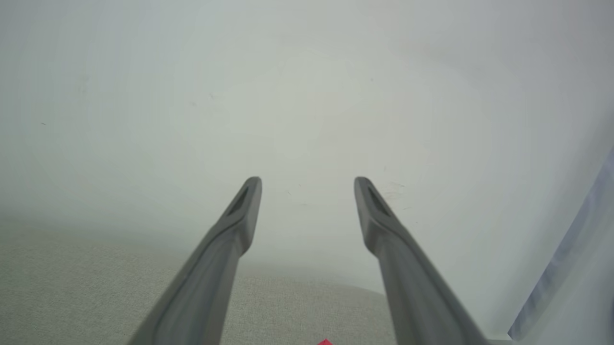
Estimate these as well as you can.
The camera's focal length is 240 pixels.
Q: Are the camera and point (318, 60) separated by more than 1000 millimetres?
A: no
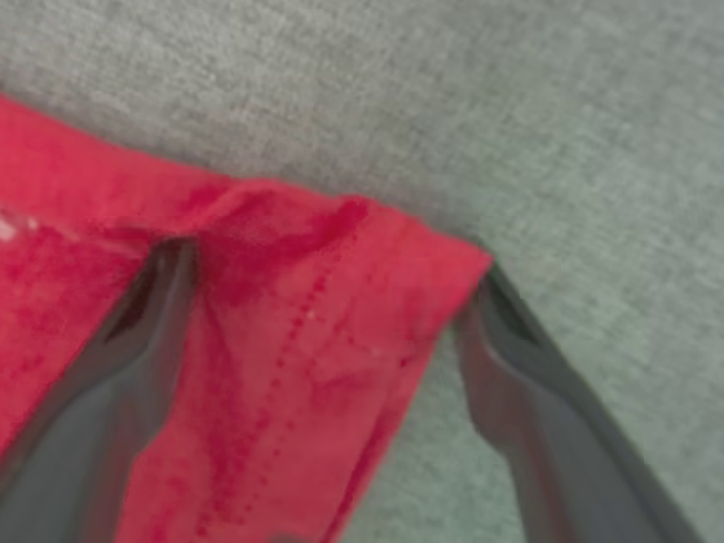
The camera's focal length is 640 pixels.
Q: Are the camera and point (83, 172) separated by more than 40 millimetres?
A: yes
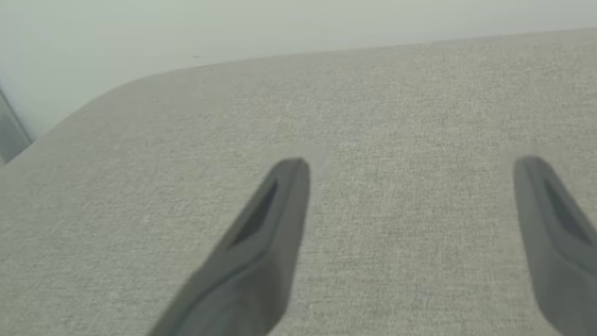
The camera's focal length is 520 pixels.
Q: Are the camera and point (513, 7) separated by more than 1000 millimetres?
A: no
